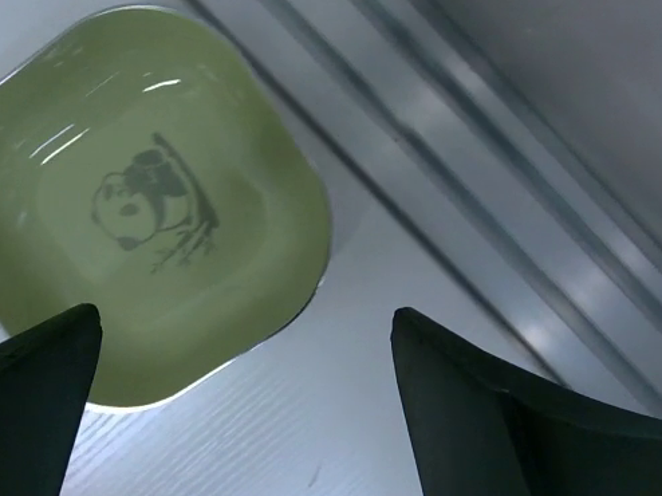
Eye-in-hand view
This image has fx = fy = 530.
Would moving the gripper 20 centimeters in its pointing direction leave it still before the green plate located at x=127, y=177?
No.
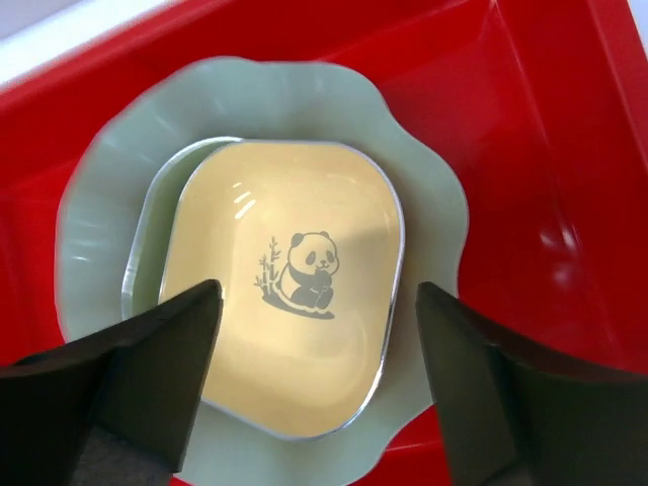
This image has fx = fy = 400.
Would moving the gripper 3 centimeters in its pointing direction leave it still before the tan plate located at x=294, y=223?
Yes.
